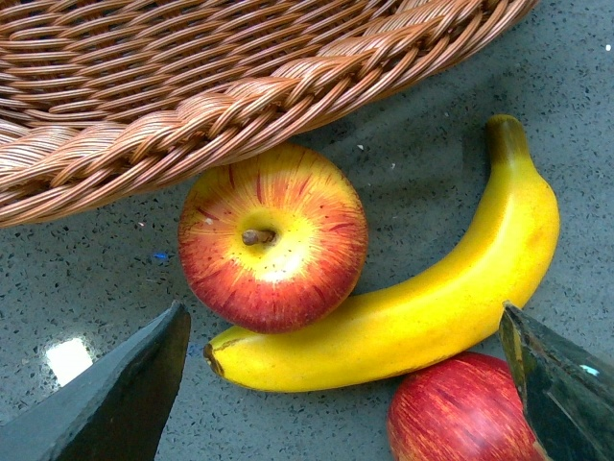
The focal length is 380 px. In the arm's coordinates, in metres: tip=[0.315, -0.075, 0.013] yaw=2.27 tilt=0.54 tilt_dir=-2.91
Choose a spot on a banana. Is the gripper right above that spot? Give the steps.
Banana: at (395, 330)
Where the gripper would land: (306, 292)
Offset right in the image: about 0.049 m
Offset up in the image: about -0.024 m
Image right, in the arm's axes = (cos(yaw), sin(yaw)) = (cos(2.27), sin(2.27)) = (-0.644, 0.765)
Image up, in the arm's axes = (-sin(yaw), cos(yaw)) = (-0.765, -0.644)
Move = offset right * image right + offset up * image up = 0.049 * (-0.644, 0.765) + (-0.024) * (-0.765, -0.644) = (-0.013, 0.053) m
Goal = tip + move = (0.315, -0.075) + (-0.013, 0.053) = (0.302, -0.022) m
Length of the move = sqrt((-0.013)^2 + 0.053^2) = 0.055 m
Lined up (within 0.02 m)? 0.055 >= 0.02, so no
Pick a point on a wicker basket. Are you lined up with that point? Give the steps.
Wicker basket: at (129, 96)
Where the gripper would land: (306, 292)
Offset right in the image: about -0.066 m
Offset up in the image: about 0.078 m
Image right, in the arm's axes = (cos(yaw), sin(yaw)) = (cos(2.27), sin(2.27)) = (-0.644, 0.765)
Image up, in the arm's axes = (-sin(yaw), cos(yaw)) = (-0.765, -0.644)
Move = offset right * image right + offset up * image up = -0.066 * (-0.644, 0.765) + 0.078 * (-0.765, -0.644) = (-0.017, -0.101) m
Goal = tip + move = (0.315, -0.075) + (-0.017, -0.101) = (0.298, -0.176) m
Length of the move = sqrt((-0.017)^2 + (-0.101)^2) = 0.102 m
Lined up (within 0.02 m)? 0.102 >= 0.02, so no
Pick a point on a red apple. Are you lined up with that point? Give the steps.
Red apple: at (455, 410)
Where the gripper would land: (306, 292)
Offset right in the image: about 0.066 m
Offset up in the image: about -0.053 m
Image right, in the arm's axes = (cos(yaw), sin(yaw)) = (cos(2.27), sin(2.27)) = (-0.644, 0.765)
Image up, in the arm's axes = (-sin(yaw), cos(yaw)) = (-0.765, -0.644)
Move = offset right * image right + offset up * image up = 0.066 * (-0.644, 0.765) + (-0.053) * (-0.765, -0.644) = (-0.002, 0.085) m
Goal = tip + move = (0.315, -0.075) + (-0.002, 0.085) = (0.313, 0.010) m
Length of the move = sqrt((-0.002)^2 + 0.085^2) = 0.085 m
Lined up (within 0.02 m)? 0.085 >= 0.02, so no
